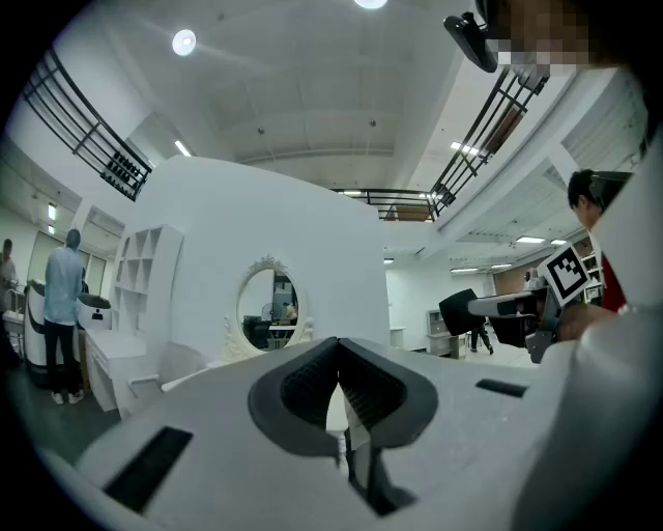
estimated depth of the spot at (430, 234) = 9.6 feet
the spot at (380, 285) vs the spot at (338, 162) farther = The spot at (338, 162)
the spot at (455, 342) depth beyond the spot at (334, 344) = 10.4 feet
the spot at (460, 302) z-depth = 0.7 feet
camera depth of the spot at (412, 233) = 9.7 feet
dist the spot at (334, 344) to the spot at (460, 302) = 0.8 feet
